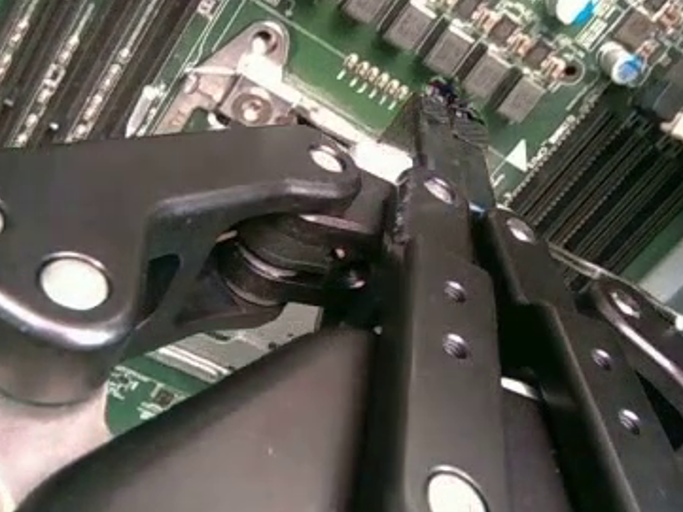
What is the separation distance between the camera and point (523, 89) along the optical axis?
16.1 cm

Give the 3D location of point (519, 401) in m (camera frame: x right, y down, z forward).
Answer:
(0.022, 0.018, 0.092)

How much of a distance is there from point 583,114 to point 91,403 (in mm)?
137

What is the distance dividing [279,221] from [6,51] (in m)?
0.09

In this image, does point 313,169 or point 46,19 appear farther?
point 46,19

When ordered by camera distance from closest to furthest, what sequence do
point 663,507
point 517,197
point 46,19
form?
point 663,507
point 46,19
point 517,197

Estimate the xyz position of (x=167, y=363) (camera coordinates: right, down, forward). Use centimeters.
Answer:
(-4.6, 2.8, 20.7)

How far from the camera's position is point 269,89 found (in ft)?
0.53

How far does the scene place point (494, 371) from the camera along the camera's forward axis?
0.08 metres

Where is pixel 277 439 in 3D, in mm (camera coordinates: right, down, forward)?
(-6, 17, 71)

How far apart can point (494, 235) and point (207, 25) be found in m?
0.08

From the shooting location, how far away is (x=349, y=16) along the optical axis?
0.16m

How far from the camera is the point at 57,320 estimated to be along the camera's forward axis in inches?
2.63

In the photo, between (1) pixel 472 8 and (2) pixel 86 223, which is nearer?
(2) pixel 86 223

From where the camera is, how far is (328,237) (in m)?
0.11

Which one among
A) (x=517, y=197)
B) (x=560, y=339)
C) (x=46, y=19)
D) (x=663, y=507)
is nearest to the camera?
(x=663, y=507)

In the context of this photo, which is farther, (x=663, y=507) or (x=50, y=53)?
(x=50, y=53)

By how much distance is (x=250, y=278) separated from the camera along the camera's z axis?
0.11 m

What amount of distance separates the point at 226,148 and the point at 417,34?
68mm

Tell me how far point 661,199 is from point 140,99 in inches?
5.06

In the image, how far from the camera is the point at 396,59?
163 mm

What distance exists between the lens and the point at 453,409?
0.244ft
